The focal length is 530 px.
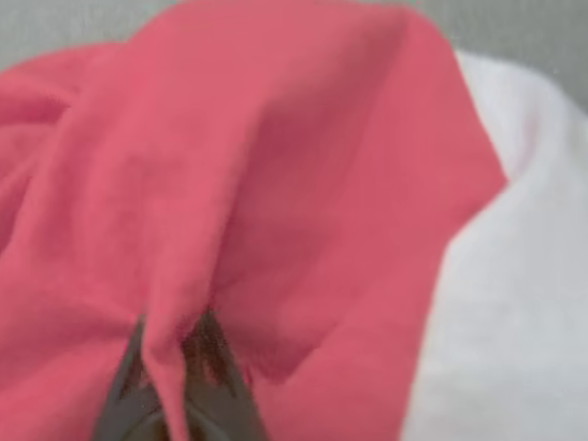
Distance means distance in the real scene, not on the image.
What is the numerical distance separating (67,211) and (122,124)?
23 mm

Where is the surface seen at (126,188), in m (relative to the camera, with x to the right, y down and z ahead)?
(-0.034, -0.007, 0.106)

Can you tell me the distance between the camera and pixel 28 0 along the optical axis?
263mm

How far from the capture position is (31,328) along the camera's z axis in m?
0.095

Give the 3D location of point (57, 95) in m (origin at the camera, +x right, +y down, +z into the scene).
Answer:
(-0.079, -0.043, 0.170)

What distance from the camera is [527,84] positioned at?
0.136 m

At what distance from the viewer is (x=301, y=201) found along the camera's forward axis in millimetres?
114

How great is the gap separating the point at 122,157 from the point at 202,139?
1.8cm

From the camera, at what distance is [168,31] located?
13.6cm

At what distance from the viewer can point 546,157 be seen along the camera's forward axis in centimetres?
11.9

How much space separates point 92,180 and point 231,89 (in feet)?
0.116

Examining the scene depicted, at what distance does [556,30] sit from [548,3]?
0.015m

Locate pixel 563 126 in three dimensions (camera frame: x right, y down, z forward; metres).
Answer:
(0.055, -0.019, 0.127)

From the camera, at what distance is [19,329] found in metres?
0.094

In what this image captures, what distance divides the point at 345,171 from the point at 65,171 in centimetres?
6.1

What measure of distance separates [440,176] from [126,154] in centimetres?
6.5

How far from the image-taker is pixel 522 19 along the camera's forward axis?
21.1cm

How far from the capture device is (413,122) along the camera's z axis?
0.128 metres
